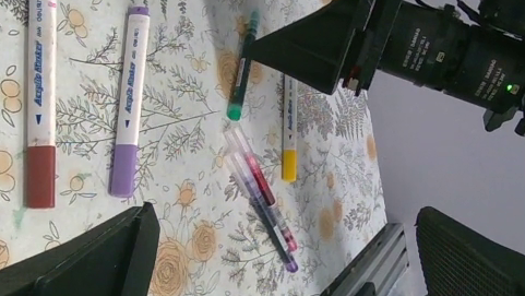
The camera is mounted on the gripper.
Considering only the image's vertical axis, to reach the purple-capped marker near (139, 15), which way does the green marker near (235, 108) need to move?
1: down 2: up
2

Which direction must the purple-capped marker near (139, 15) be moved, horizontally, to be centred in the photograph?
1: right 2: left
1

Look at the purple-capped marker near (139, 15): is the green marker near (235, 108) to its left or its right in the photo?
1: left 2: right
2

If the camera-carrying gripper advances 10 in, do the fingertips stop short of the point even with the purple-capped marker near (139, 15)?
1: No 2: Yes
1

